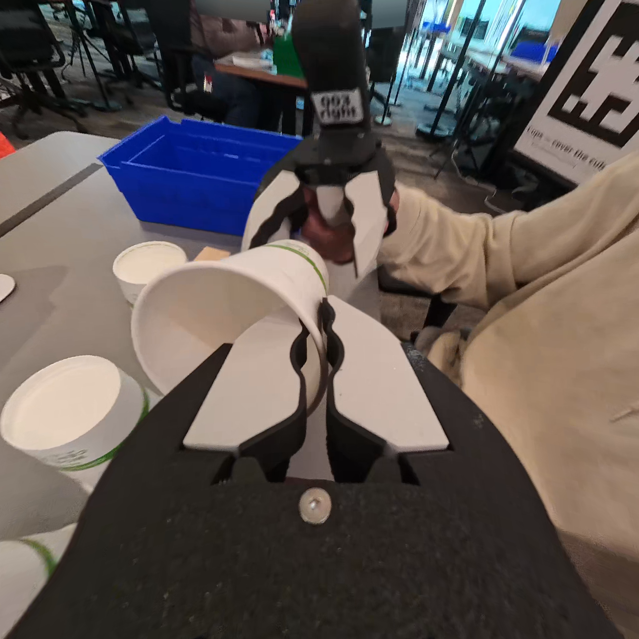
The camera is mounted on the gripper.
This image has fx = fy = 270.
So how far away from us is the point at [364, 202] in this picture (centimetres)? The point at [364, 202] sits about 19.9 cm away.
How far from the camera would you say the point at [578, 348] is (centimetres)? It's about 30.2 cm away.
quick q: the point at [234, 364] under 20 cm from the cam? Yes.
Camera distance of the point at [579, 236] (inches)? Around 13.3 in.
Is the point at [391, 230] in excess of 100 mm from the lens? Yes.
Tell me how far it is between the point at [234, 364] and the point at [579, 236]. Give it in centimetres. Straight line: 45.3 cm.
